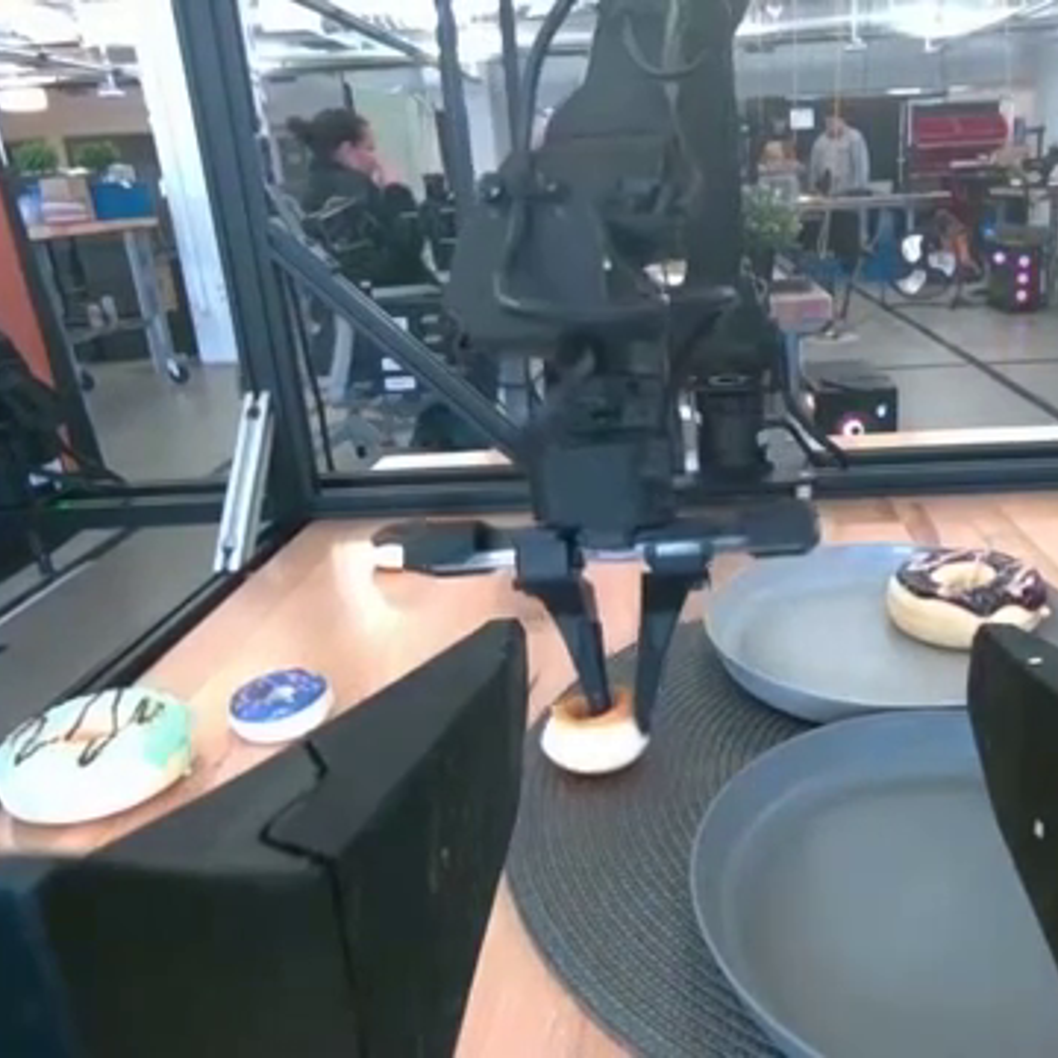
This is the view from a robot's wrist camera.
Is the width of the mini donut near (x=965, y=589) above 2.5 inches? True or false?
True.
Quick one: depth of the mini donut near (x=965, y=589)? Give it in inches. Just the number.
19.9
